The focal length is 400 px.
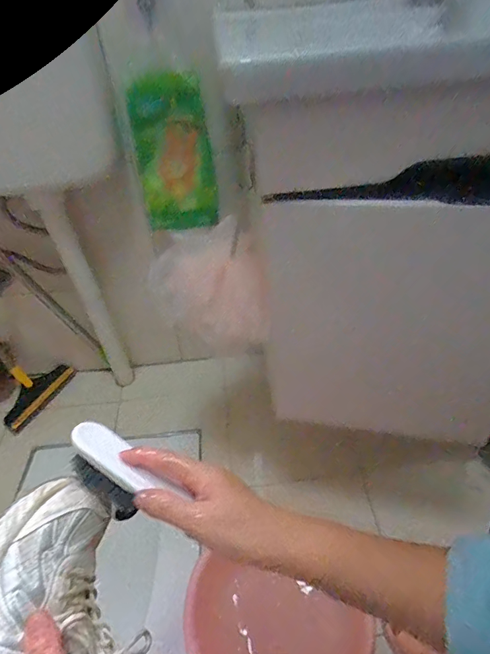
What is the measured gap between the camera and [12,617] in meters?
0.27

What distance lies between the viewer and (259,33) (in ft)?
1.90

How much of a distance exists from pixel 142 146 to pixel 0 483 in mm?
876

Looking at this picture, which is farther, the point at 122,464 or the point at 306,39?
the point at 306,39

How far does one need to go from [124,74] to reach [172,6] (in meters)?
0.13

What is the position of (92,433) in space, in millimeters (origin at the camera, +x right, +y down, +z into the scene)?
(-130, 90, 345)

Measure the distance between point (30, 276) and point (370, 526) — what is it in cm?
92.6

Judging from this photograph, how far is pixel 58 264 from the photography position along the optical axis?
2.890 ft

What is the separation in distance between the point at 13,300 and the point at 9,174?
14.54 inches

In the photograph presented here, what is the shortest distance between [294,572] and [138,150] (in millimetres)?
709

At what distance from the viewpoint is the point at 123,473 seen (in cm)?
32.7

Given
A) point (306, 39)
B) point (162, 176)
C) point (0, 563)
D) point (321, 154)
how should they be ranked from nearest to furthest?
point (0, 563), point (306, 39), point (321, 154), point (162, 176)

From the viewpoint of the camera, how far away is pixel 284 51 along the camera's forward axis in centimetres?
56.3

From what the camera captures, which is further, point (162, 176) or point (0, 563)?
point (162, 176)

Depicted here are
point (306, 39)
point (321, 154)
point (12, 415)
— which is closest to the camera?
point (306, 39)

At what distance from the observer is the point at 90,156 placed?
77.8 cm

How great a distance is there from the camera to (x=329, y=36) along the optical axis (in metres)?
0.50

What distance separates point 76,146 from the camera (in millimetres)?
762

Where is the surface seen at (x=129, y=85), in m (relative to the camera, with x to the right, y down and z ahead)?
(-0.194, -0.407, 0.681)

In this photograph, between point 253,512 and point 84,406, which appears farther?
point 84,406

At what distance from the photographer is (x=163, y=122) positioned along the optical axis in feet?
2.32

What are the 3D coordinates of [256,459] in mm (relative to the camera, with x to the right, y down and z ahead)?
(29, 334, 1021)

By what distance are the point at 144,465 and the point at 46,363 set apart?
863 millimetres
